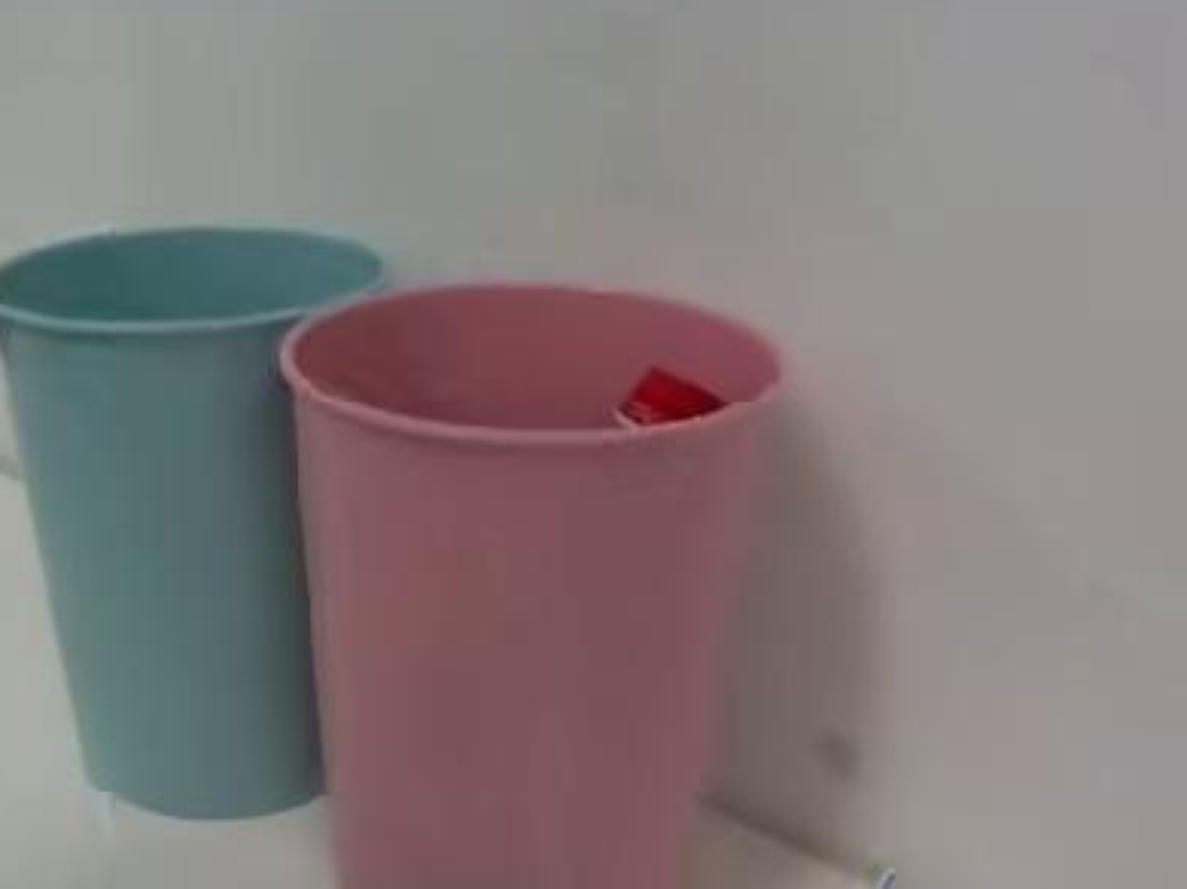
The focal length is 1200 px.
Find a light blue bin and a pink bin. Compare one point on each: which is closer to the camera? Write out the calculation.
Light blue bin: pixel (153, 430), depth ≈ 43.0 cm
Pink bin: pixel (518, 646), depth ≈ 36.3 cm
Compare the depths: 36.3 < 43.0
Closer to the camera: pink bin
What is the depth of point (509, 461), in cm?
33.0
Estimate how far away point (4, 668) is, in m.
0.628
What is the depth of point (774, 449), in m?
0.455
